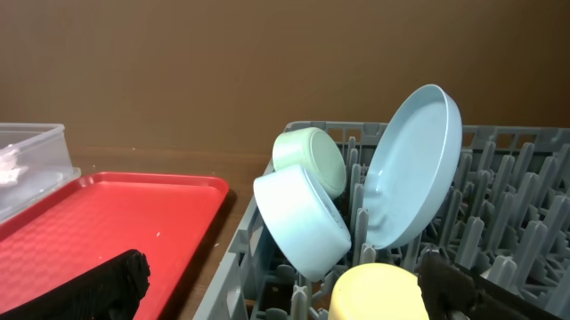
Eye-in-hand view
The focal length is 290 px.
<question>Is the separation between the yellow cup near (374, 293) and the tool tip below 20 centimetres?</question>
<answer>Yes</answer>
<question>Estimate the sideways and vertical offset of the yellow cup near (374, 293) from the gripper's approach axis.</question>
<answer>5.1 centimetres to the right; 6.2 centimetres down</answer>
